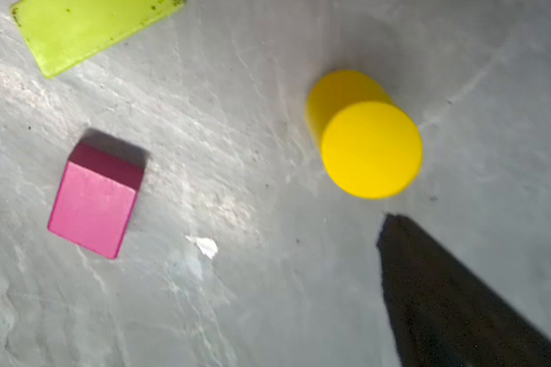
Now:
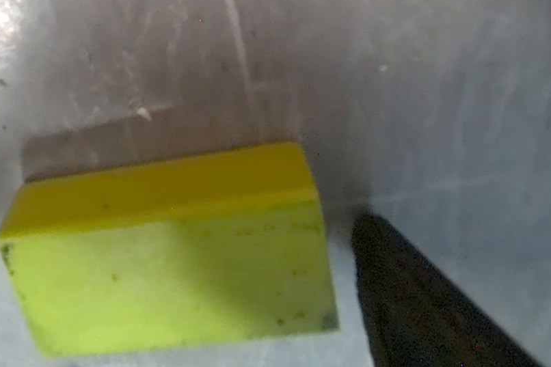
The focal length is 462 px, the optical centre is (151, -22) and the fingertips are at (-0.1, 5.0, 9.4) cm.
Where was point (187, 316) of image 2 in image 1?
[108, 21]
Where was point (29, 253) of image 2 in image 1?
[26, 9]
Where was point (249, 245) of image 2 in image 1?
out of view
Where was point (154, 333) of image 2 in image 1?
[96, 39]
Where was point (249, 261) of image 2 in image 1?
out of view
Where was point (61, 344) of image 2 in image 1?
[53, 67]
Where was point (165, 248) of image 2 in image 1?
out of view
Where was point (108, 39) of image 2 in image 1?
out of view
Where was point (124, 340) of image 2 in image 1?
[83, 50]
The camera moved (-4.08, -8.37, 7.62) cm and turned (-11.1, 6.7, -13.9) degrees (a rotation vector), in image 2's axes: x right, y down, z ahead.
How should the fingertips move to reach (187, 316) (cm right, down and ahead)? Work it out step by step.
Match in image 1: (108, 21)
Lens distortion: small
With the camera's turn undone = (108, 21) rotated by (11.1, -6.7, 13.9) degrees = (54, -87)
Shift in y = -87 − 316 = -403 px
Pixels from centre = -87 − (-22) = -65 px
Depth = (focal length × move down − pixels from centre × move ahead) / shift = (462 × (-8.37) − (-65) × 7.62) / (-403) = (-3866.94 − (-495.3)) / (-403) = -3371.64 / (-403) = 8.4 cm
Right of the camera ≈ 0.7 cm
Down from the camera ≈ 5.8 cm
Offset = (right, down, depth) − fingertips = (0.7, 5.8, 8.4) − (-0.1, 5.0, 9.4) = (0.8, 0.8, -1.0) cm
Would closing now pinch that exact spot? yes
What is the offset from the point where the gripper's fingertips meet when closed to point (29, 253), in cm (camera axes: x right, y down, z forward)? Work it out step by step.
Match in image 1: (26, 9)
Lens distortion: small
With the camera's turn undone = (26, 9) rotated by (11.1, -6.7, 13.9) degrees = (-29, -120)
Shift in y = -120 − 253 = -373 px
Pixels from centre = -120 − (-22) = -98 px
Depth = (focal length × move down − pixels from centre × move ahead) / shift = (462 × (-8.37) − (-98) × 7.62) / (-373) = (-3866.94 − (-746.76)) / (-373) = -3120.18 / (-373) = 8.4 cm
Right of the camera ≈ -2.2 cm
Down from the camera ≈ 4.7 cm
Offset = (right, down, depth) − fingertips = (-2.2, 4.7, 8.4) − (-0.1, 5.0, 9.4) = (-2.1, -0.3, -1.0) cm
Would closing now pinch that exact spot? maybe
